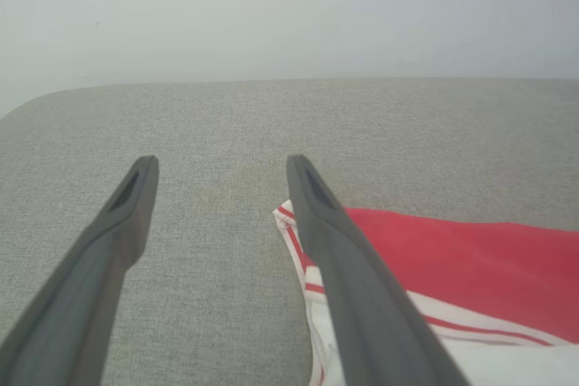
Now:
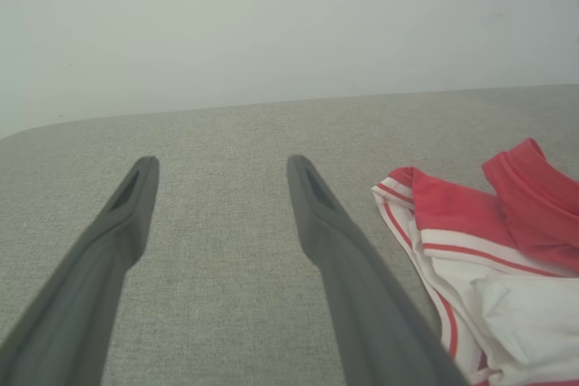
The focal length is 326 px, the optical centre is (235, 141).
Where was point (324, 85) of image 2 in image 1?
[368, 61]
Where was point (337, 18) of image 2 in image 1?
out of view
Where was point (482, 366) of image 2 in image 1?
out of view
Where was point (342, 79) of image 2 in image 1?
[389, 55]
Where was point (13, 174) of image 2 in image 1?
[44, 145]
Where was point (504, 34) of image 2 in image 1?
[574, 17]
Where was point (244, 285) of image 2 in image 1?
[308, 298]
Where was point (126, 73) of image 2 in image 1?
[156, 36]
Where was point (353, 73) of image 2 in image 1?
[401, 49]
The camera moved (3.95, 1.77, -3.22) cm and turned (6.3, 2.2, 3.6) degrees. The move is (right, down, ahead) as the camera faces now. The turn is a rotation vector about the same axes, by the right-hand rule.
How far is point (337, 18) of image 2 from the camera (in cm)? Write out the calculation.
Match in image 1: out of view, so can't triangulate
Estimated depth ≈ 62.4 cm
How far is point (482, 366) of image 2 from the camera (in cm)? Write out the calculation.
Match in image 1: out of view, so can't triangulate
Estimated depth ≈ 16.3 cm
